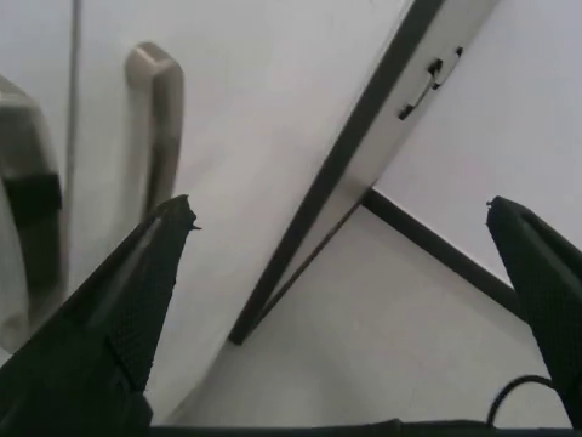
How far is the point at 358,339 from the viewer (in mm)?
876

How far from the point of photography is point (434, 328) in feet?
3.177

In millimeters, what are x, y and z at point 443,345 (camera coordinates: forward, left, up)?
(940, -367, -307)

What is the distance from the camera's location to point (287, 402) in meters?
0.737

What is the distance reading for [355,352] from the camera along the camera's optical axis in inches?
34.01

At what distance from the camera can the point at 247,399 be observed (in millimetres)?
709

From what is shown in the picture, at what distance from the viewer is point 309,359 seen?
31.27 inches

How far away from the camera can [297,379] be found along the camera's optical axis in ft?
2.525

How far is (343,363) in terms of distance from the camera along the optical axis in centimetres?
83.5

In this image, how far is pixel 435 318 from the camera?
0.985m

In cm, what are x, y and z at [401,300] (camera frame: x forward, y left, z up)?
(99.4, -28.0, -20.8)
